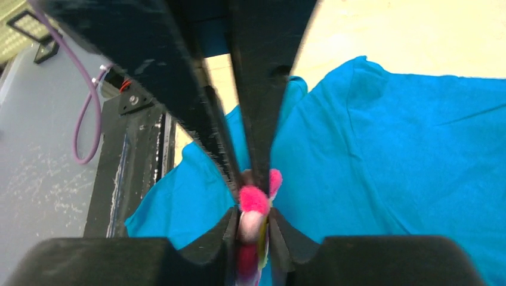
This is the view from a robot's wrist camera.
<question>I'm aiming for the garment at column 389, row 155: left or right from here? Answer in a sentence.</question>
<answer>For alignment with the garment, the direction of travel is right.</answer>
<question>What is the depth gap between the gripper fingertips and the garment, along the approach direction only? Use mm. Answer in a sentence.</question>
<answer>Counting only the direction the gripper points, the garment is ahead of the jaw tips by 75 mm.</answer>
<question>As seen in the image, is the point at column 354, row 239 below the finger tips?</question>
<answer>Yes.</answer>
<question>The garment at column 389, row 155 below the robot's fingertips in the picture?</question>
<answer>No.</answer>
